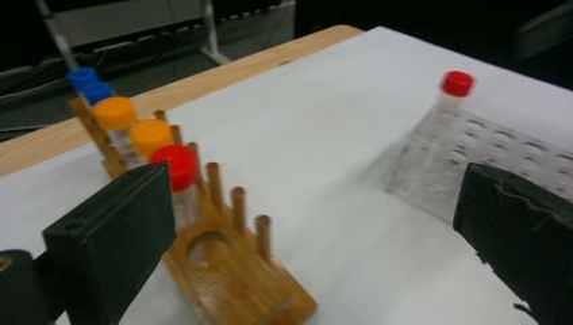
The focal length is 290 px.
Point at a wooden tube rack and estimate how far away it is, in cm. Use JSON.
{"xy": [239, 287], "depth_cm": 14.0}
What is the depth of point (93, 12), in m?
1.363
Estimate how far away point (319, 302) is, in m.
0.217
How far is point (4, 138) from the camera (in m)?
1.270
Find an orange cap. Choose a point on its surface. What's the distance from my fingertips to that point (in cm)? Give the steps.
Where the fingertips would meet: pixel (311, 182), depth ~ 11.4 cm
Orange cap: pixel (114, 113), depth ~ 16.8 cm
Ahead = object depth - fingertip depth = 16.8 - 11.4 = 5.4 cm
Right of the fingertips ~ -10.8 cm
Down from the fingertips ~ -3.6 cm
Straight-line distance = sqrt(ahead**2 + right**2 + down**2) = sqrt(5.4**2 + (-10.8)**2 + (-3.6)**2) = 12.6 cm
